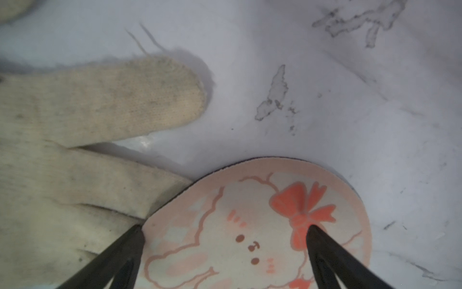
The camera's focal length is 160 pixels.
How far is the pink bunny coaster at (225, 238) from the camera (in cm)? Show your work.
Real size ~ 14.5 cm
Edge pixels: (145, 223), (368, 223)
Size in pixels = 368 - 145 = 223 px
Depth = focal length * real size / size in pixels = 160 * 14.5 / 223 = 10.4 cm
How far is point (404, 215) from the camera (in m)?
0.116
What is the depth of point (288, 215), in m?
0.100
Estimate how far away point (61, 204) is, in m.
0.080
